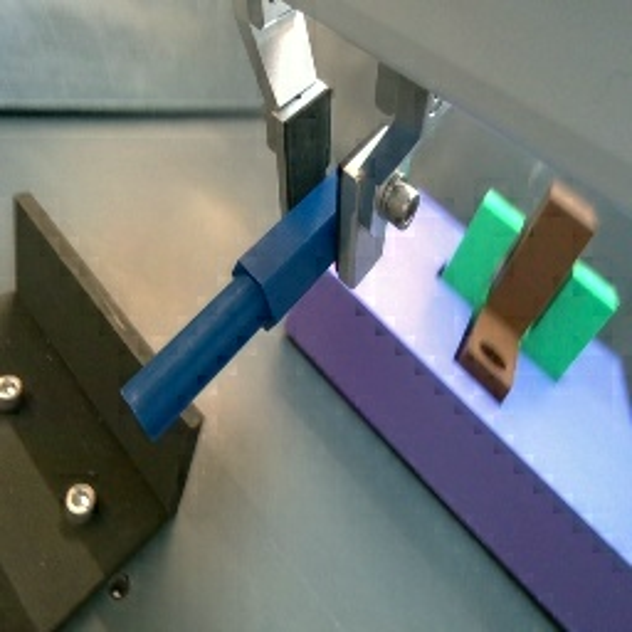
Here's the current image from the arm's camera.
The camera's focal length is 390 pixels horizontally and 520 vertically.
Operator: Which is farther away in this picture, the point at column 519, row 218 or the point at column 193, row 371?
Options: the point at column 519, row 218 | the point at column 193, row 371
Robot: the point at column 519, row 218
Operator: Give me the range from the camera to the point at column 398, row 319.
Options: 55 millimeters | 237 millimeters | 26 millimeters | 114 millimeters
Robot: 237 millimeters
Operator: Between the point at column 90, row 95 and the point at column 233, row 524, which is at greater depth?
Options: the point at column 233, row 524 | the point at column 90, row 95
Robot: the point at column 90, row 95
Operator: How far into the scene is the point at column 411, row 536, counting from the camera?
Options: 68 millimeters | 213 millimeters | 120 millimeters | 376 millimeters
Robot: 213 millimeters
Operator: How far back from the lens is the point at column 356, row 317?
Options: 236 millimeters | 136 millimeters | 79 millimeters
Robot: 236 millimeters
